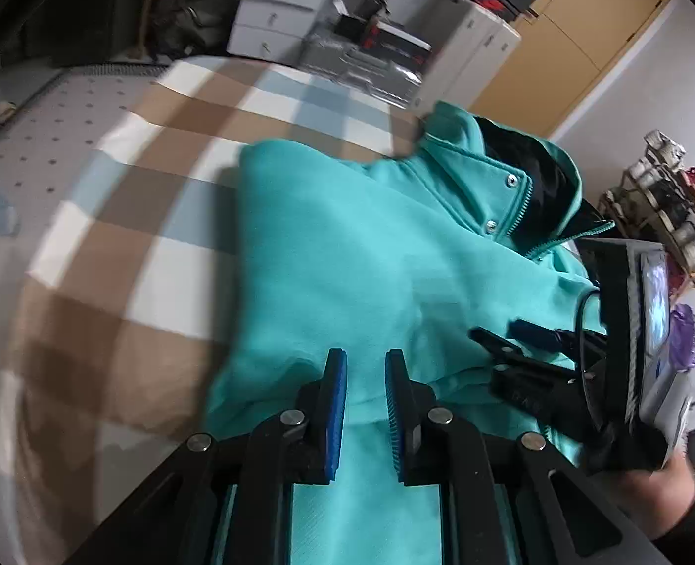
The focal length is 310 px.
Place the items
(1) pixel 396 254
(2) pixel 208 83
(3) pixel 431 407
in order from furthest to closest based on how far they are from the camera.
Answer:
(2) pixel 208 83 → (1) pixel 396 254 → (3) pixel 431 407

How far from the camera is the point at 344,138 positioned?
30.2cm

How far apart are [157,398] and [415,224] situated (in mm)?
200

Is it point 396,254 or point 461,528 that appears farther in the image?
point 396,254

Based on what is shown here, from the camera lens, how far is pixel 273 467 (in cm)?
6.0

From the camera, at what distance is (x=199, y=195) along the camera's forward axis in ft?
0.64

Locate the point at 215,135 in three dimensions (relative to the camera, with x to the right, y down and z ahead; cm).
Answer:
(-11.8, -12.9, 22.9)

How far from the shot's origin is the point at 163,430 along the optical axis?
118mm

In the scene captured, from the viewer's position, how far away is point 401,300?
0.18 m

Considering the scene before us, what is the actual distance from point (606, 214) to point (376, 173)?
1.60 m

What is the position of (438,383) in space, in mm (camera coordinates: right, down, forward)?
(58, 65, 183)

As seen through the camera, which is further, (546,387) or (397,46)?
(397,46)

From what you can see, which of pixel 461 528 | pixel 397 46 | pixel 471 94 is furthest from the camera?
pixel 471 94

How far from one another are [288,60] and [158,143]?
1.16 m

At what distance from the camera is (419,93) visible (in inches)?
43.42

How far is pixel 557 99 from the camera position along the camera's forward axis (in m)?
1.39

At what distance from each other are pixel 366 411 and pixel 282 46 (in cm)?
135.4

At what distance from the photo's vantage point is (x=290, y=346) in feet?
0.45

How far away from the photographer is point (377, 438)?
156 millimetres

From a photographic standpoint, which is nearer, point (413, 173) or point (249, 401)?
point (249, 401)

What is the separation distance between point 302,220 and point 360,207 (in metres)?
0.04

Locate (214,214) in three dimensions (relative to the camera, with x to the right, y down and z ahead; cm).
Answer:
(-9.3, -4.7, 19.5)

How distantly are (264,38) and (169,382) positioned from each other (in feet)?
4.42
